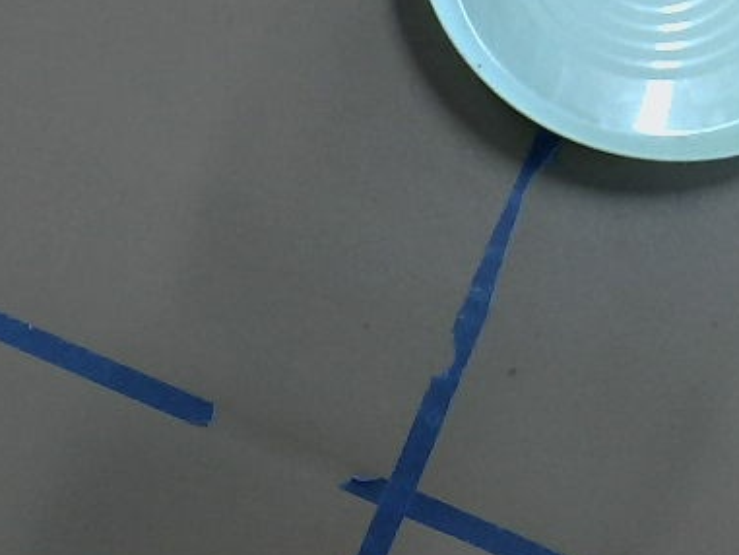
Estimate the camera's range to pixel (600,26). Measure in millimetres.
That's 331 millimetres.
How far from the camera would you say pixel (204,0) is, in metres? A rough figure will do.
0.34 metres or so.
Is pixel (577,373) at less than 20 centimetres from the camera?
no
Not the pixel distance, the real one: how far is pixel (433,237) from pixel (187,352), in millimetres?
I get 98 millimetres.
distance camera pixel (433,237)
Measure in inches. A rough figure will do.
That's 13 inches.
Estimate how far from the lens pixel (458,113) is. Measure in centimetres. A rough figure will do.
Its depth is about 33 centimetres.
